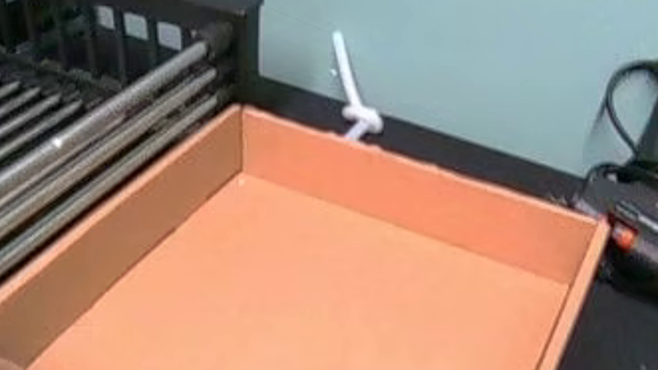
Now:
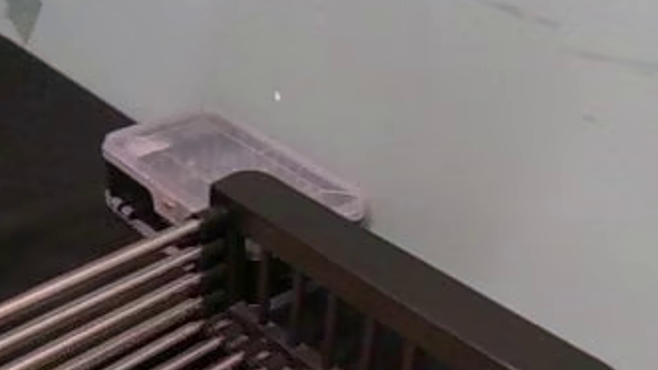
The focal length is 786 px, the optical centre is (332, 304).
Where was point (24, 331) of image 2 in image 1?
out of view
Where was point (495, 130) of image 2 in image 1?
out of view
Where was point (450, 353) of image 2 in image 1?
[140, 4]
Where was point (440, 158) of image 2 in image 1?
out of view
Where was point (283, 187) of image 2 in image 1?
out of view
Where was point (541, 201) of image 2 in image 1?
out of view
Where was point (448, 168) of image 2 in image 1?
out of view
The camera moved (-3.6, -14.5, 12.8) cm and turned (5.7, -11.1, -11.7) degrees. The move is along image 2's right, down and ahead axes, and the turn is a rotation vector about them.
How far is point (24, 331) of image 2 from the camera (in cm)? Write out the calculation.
Match in image 1: out of view, so can't triangulate
Estimated depth ≈ 32.4 cm
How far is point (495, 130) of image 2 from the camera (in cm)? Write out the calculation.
Match in image 1: out of view, so can't triangulate
Estimated depth ≈ 38.2 cm
